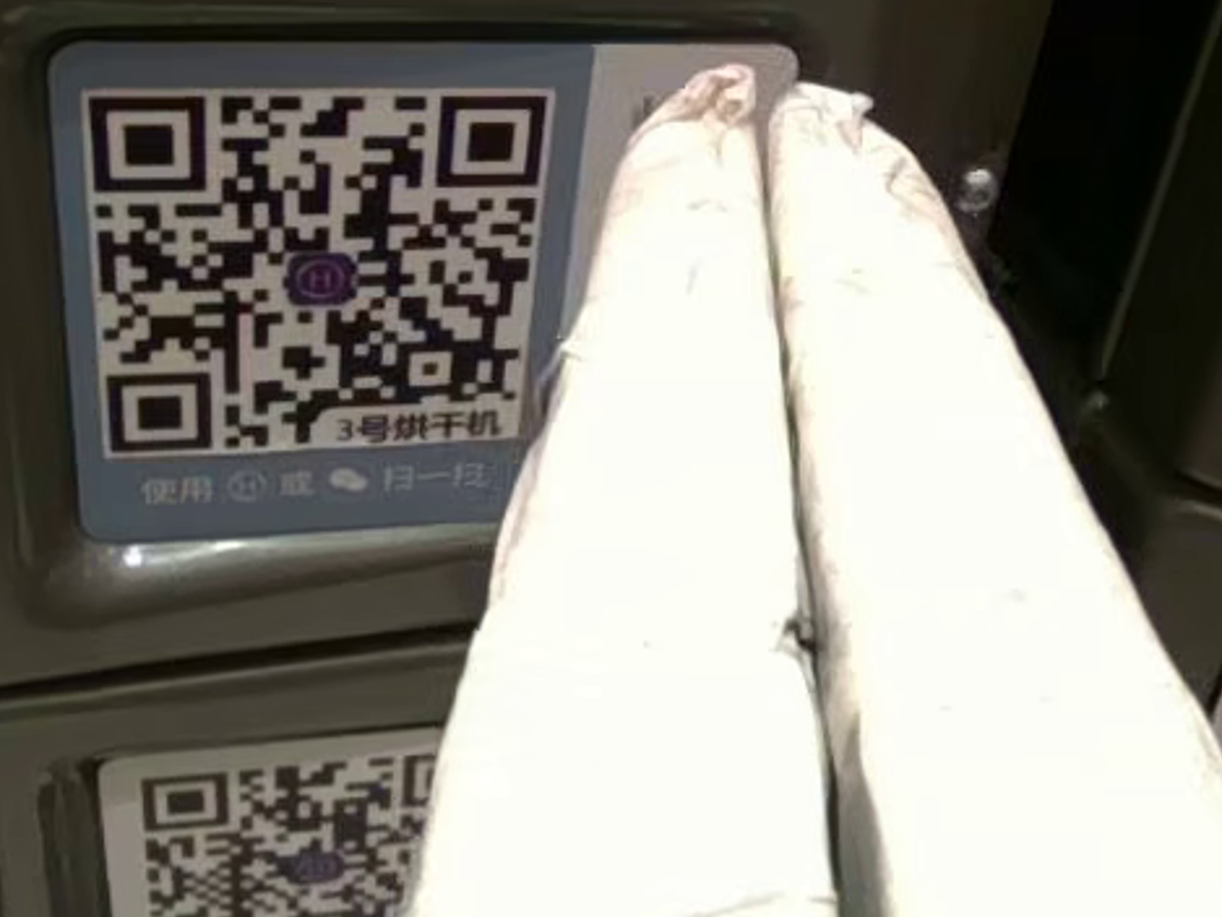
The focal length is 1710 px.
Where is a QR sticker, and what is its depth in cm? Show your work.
Position in the image: (319, 217)
Opposite edges: (89, 273), (538, 273)
Span in pixels = 538 − 89 = 449 px
Actual span ≈ 6.3 cm
Depth = focal length × actual span ÷ span in pixels = 1710 × 6.3 ÷ 449 = 24.0 cm
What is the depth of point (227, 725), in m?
0.286
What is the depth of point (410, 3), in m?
0.218
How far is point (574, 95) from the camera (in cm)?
23.3
